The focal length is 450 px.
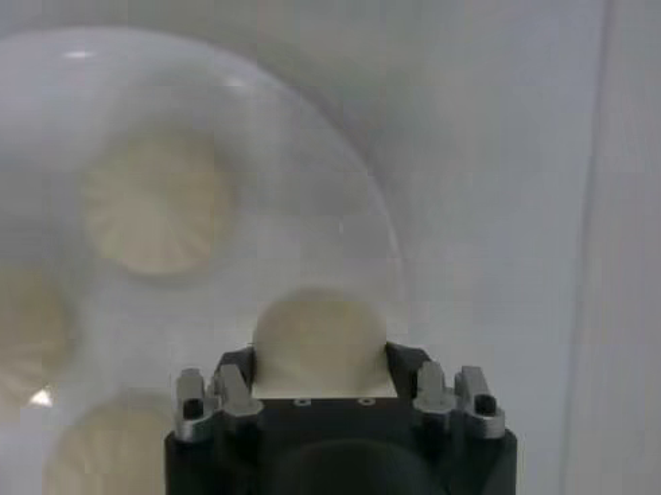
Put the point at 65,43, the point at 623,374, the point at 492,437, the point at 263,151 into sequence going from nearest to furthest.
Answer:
the point at 492,437
the point at 65,43
the point at 263,151
the point at 623,374

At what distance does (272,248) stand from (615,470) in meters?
0.32

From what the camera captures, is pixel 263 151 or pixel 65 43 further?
pixel 263 151

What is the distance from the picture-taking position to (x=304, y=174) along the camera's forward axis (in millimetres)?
271

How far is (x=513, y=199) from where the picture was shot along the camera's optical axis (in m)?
0.35

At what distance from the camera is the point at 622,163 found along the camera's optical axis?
0.35 meters

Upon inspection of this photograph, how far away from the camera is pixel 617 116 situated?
36.1 centimetres

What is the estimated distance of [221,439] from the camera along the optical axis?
14.6 centimetres

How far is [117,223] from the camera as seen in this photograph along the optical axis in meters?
0.24

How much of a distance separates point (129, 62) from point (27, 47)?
47 millimetres

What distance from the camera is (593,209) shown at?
36.8 cm

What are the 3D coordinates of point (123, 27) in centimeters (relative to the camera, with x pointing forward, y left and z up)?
(24.5, 11.8, 12.5)

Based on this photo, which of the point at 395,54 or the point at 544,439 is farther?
the point at 544,439

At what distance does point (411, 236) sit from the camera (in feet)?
1.04

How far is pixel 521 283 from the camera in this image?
1.167ft

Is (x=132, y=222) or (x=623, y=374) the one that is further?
(x=623, y=374)

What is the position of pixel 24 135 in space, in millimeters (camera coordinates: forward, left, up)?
(219, 158, 58)

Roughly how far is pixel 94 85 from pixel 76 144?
0.03 meters

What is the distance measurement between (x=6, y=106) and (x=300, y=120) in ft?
0.50

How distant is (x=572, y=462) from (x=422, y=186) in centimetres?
25.4

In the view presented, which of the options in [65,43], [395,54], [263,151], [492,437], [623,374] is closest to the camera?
[492,437]

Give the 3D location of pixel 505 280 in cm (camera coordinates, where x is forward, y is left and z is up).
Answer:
(35.0, -13.5, -2.6)

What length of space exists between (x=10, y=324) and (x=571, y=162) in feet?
1.33
